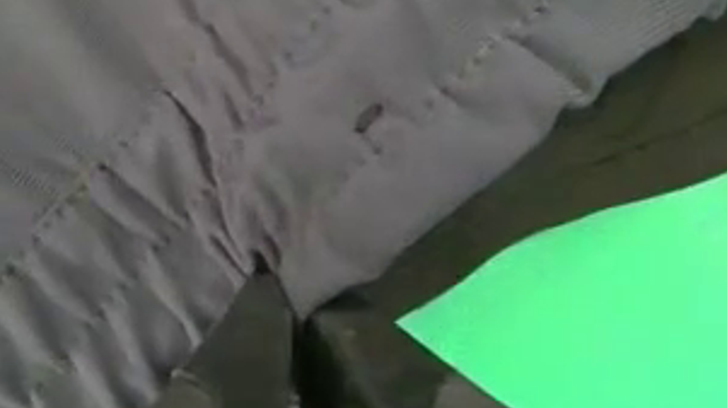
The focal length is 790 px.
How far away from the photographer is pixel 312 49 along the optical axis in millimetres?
121

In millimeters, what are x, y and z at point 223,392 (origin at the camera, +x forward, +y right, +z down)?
(68, -12, 17)

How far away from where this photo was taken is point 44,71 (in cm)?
12.6

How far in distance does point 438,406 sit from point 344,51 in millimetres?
66

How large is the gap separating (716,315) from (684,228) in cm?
1.8

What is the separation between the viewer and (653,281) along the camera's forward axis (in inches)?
6.12

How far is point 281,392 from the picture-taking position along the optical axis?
0.229 feet

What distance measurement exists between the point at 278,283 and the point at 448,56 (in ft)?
0.146

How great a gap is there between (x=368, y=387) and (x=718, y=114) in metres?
0.086

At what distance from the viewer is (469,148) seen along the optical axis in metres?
0.118

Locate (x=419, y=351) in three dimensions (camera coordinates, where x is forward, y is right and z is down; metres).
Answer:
(0.079, 0.005, 0.014)

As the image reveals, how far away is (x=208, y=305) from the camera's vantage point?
0.400 feet

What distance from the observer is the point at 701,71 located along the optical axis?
13.1 centimetres

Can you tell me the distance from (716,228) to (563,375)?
0.126 feet

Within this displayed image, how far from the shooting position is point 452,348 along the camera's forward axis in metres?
0.157

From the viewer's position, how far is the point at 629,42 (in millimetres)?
119

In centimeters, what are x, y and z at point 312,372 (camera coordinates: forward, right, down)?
(9.1, -0.6, 2.0)
